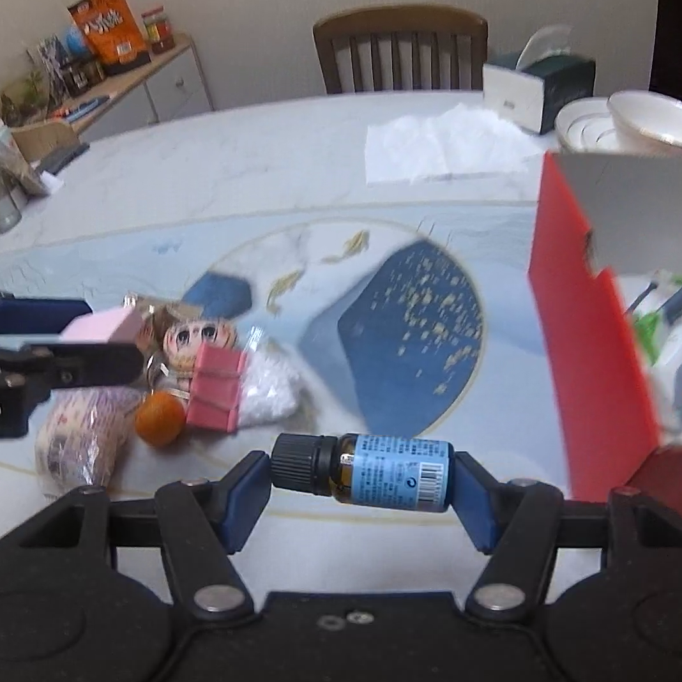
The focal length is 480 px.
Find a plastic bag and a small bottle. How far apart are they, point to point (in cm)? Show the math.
Plastic bag: pixel (78, 442), depth: about 25.8 cm
Small bottle: pixel (377, 471), depth: about 14.0 cm
Gap across the image: about 18.3 cm
Depth gap = 25.8 - 14.0 = 11.8 cm
Distance = sqrt(gap across the image^2 + depth gap^2) = sqrt(18.3^2 + 11.8^2) = 21.8 cm
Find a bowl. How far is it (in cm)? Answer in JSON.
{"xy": [653, 125], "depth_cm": 36.7}
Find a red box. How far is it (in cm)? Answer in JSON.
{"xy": [646, 218], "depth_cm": 29.1}
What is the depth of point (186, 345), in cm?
30.7
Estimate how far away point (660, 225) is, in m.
0.29
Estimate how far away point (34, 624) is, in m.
0.04
